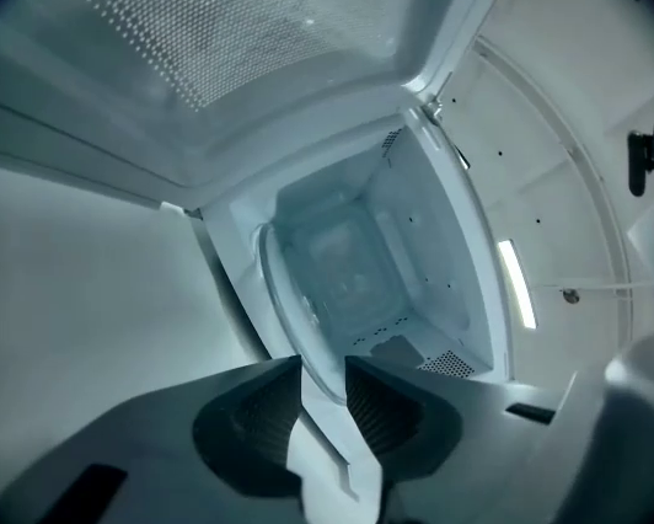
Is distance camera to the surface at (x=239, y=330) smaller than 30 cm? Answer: yes
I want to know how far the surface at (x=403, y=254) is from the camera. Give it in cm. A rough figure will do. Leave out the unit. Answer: 33
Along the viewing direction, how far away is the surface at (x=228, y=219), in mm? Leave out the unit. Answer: 139
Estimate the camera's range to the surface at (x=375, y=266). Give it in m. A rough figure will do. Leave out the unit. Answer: 0.38
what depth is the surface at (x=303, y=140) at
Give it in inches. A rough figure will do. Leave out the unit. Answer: 5
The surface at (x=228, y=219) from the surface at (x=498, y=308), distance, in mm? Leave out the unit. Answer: 264
